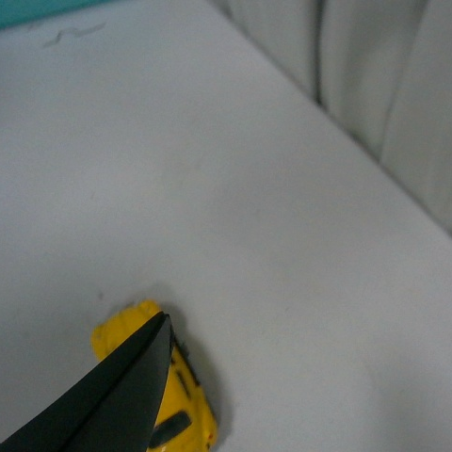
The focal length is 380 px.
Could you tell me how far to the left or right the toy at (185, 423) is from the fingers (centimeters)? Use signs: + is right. -6.1
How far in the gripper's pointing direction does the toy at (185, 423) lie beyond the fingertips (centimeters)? 5.4
